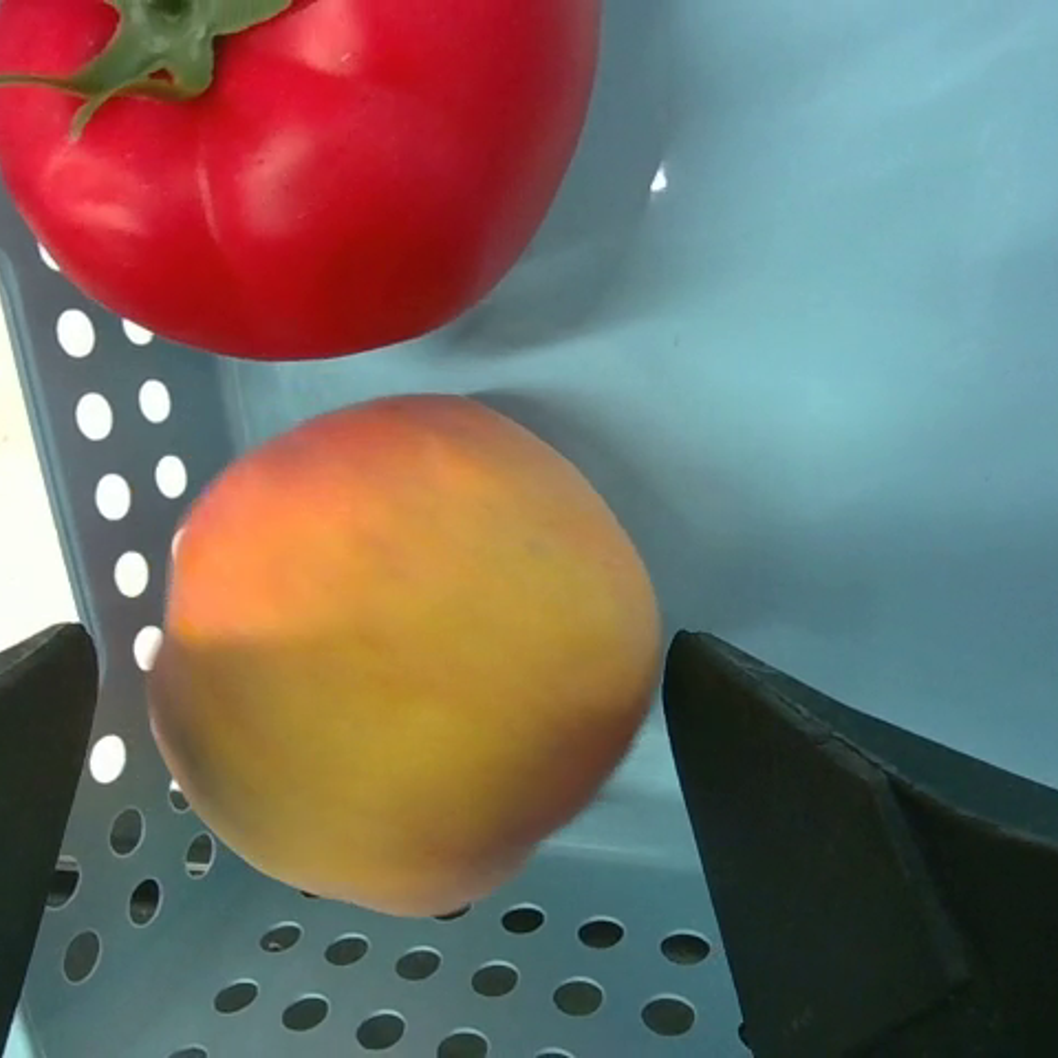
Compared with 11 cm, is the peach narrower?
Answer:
yes
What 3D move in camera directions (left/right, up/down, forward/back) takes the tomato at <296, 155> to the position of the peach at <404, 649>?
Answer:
right 1.3 cm, then down 5.9 cm, then forward 0.8 cm
